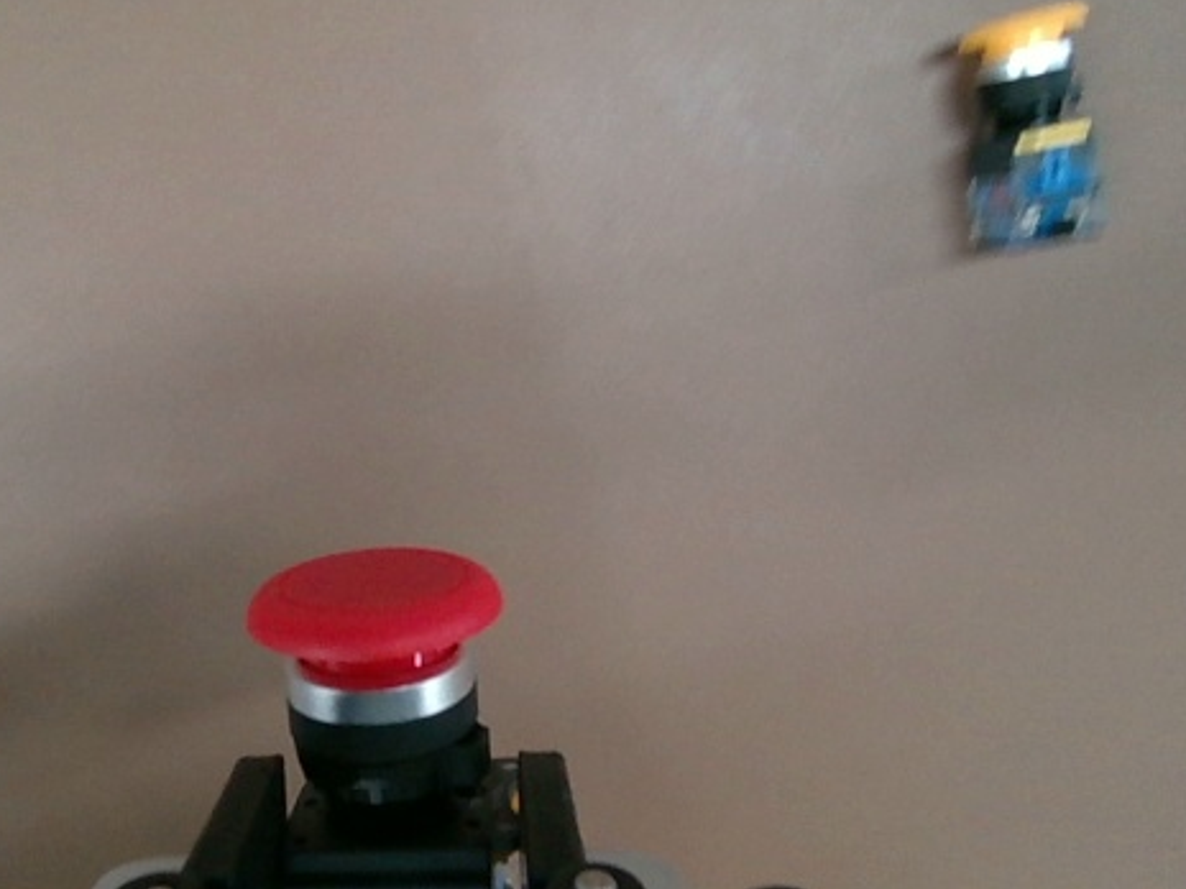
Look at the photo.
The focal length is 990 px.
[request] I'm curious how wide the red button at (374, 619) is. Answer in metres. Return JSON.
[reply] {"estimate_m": 0.036}
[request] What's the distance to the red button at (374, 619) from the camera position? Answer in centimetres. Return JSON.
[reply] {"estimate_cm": 14.0}
